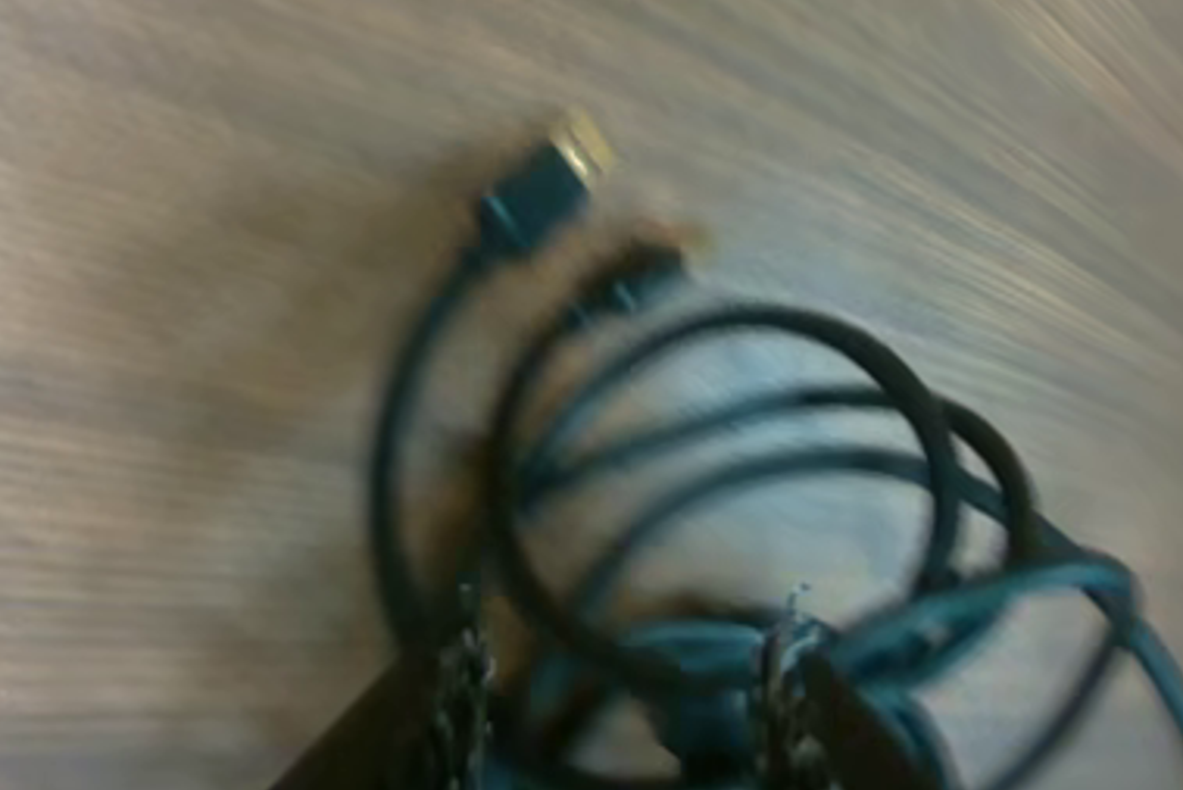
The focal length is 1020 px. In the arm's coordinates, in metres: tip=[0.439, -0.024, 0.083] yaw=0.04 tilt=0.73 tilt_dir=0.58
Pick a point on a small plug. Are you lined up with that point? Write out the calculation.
Small plug: pixel (538, 201)
Where the gripper would land, going straight down: (274, 458)
Offset right in the picture ~ 0.049 m
Offset up in the picture ~ 0.044 m
Picture right, in the arm's axes = (cos(yaw), sin(yaw)) = (cos(0.04), sin(0.04)) = (0.999, 0.040)
Picture up, in the arm's axes = (-sin(yaw), cos(yaw)) = (-0.040, 0.999)
Move = offset right * picture right + offset up * picture up = 0.049 * (0.999, 0.040) + 0.044 * (-0.040, 0.999) = (0.047, 0.046) m
New position = tip + move = (0.439, -0.024) + (0.047, 0.046) = (0.486, 0.022) m
Distance to move = sqrt(0.047**2 + 0.046**2) = 0.066 m
Lined up (within 0.02 m)? 0.066 >= 0.02, so no
